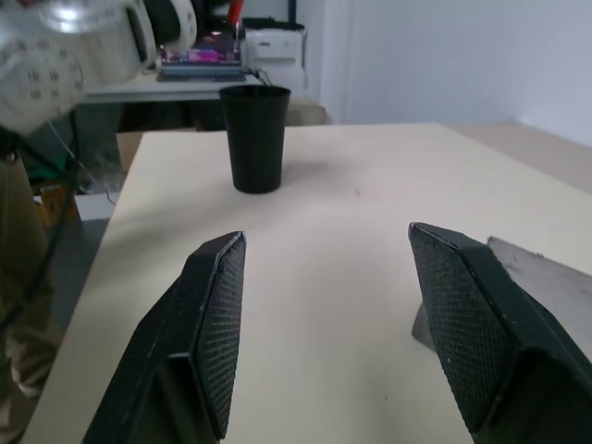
dist the spot at (475, 411) to the spot at (473, 392)? (Unit: centimetres)

0.3 cm

Quick one: depth of the spot at (475, 411)?
A) 6.8 cm
B) 4.3 cm

A) 6.8 cm

Note to self: check how much farther the spot at (269, 135) is from the camera than the spot at (213, 425).
A) 57.6 cm
B) 33.3 cm

B) 33.3 cm

How far into the scene is the spot at (228, 194), counting from the camera?
A) 43.6 cm
B) 198.8 cm
C) 93.1 cm
D) 424.2 cm

A) 43.6 cm

Is the spot at (155, 33) less than 10 cm from the camera?
A) Yes
B) No

B) No

How far is the spot at (255, 189) from me, looking through this camera?
A) 22.9 cm
B) 6.4 cm
C) 43.5 cm
D) 12.1 cm

C) 43.5 cm

